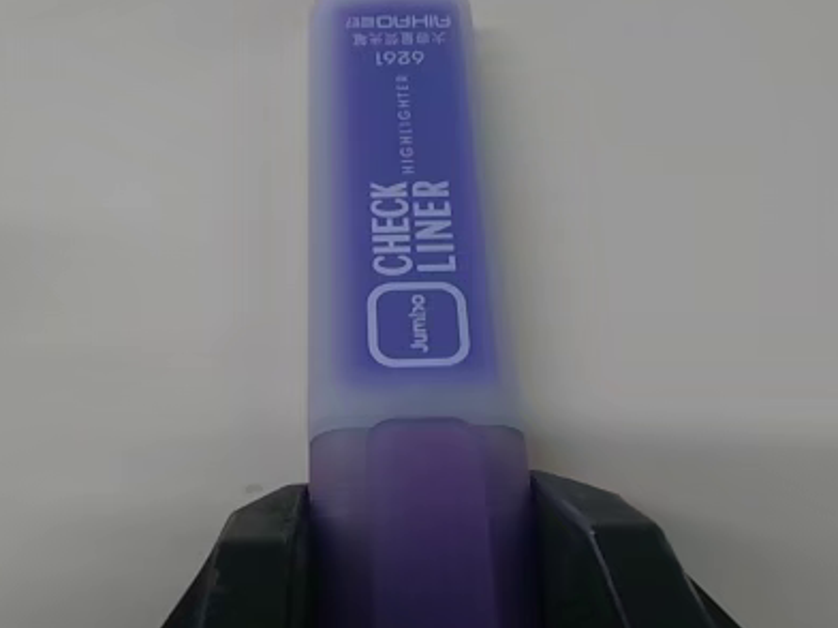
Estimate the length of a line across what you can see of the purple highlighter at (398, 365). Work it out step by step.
Actual size: about 2.2 cm
Edges: (310, 367), (505, 364)
Apparent size = sqrt((505 - 310)^2 + (367 - 364)^2) = 195 px
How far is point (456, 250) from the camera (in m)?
0.100
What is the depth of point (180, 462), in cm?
11.3
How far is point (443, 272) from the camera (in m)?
0.098
